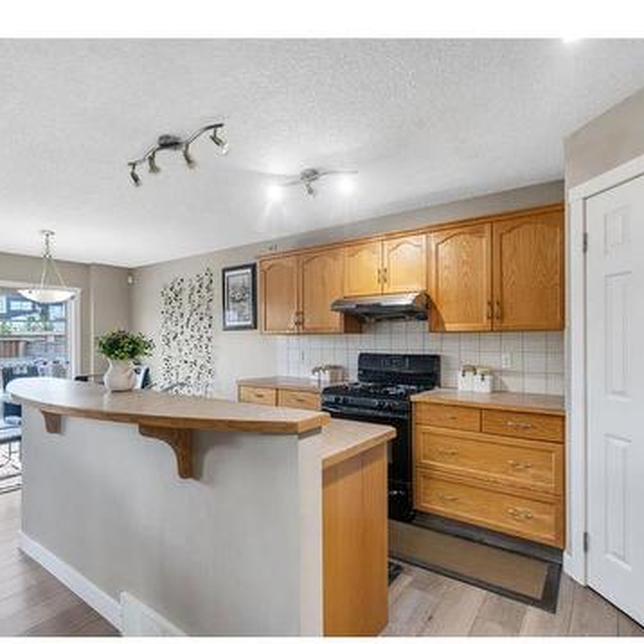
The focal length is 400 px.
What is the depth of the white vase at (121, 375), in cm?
196.5
